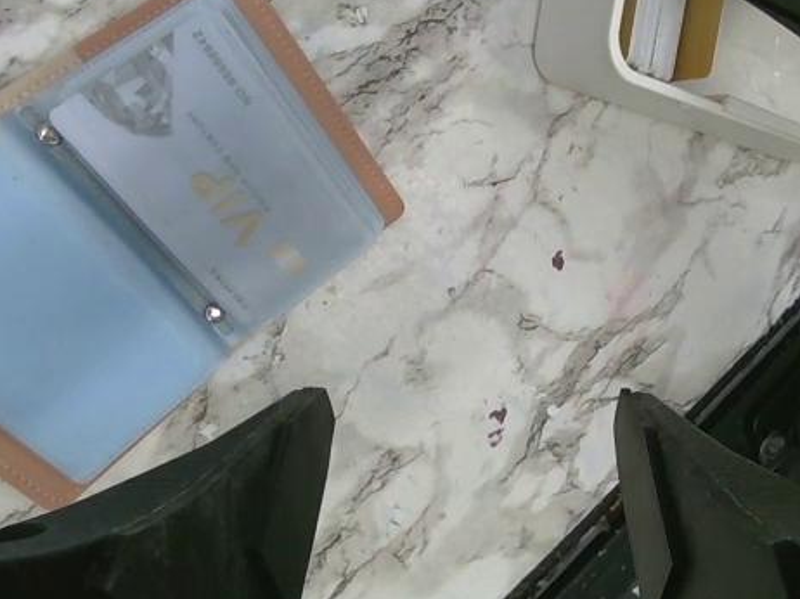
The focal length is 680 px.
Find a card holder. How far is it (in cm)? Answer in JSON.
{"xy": [168, 184], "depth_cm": 21.0}
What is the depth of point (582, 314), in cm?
34.5
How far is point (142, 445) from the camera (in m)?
0.235
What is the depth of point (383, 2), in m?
0.252
